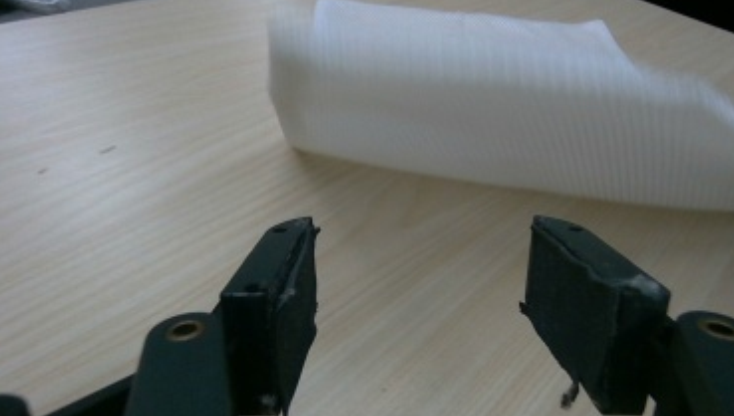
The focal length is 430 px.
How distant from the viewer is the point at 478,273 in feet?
0.701

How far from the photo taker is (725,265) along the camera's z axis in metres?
0.229

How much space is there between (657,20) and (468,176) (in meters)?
0.450

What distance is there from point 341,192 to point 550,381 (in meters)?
0.142

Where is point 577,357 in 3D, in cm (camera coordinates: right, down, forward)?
(4.0, 2.8, 7.9)

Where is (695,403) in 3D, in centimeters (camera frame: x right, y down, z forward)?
(4.4, 2.6, 5.5)

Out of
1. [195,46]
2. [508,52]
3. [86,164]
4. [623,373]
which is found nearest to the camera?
[623,373]

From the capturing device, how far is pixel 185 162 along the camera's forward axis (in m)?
0.255

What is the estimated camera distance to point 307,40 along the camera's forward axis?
0.730 feet

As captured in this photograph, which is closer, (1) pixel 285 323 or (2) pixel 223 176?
(1) pixel 285 323

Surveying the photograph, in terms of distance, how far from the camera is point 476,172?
24.9 centimetres

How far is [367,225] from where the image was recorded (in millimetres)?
231

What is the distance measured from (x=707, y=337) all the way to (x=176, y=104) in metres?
0.307

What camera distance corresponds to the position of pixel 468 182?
0.856 feet

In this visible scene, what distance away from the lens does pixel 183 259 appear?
0.677 feet

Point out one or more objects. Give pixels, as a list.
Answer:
- white mesh cloth (522,108)

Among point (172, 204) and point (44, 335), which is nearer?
point (44, 335)

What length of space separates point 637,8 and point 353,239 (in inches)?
21.63
